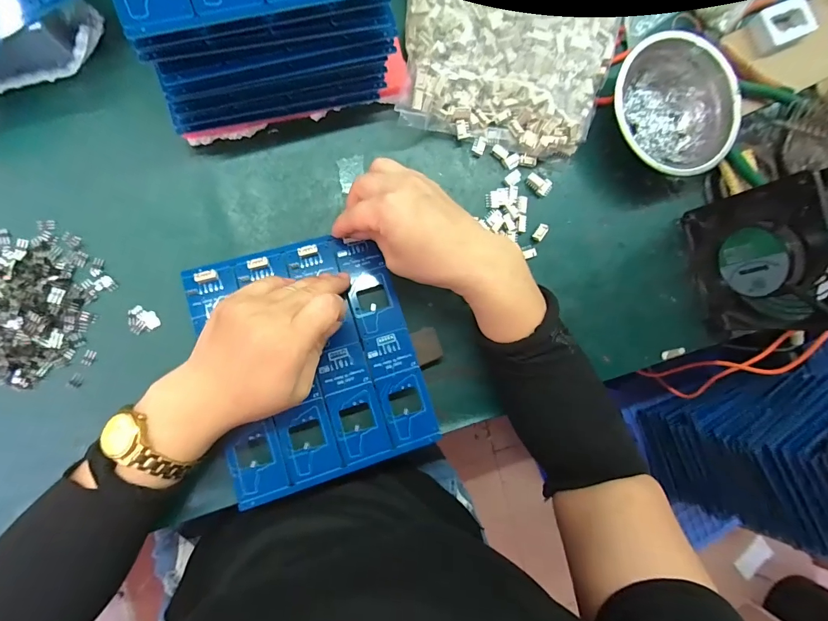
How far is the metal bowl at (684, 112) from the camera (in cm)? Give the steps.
Endpoints: (677, 29), (677, 177)
Physical size ~ 14.0 cm
Apparent size = 177 - 29 = 148 px
Focal length ~ 390 px
Distance from the camera = focal length * physical size / apparent size = 390 * 14.0 / 148 = 36.9 cm
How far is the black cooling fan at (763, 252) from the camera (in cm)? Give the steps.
Endpoints: (798, 172), (797, 329)
Physical size ~ 13.6 cm
Apparent size = sqrt((798 - 797)**2 + (329 - 172)**2) = 157 px
Distance from the camera = focal length * physical size / apparent size = 390 * 13.6 / 157 = 33.8 cm
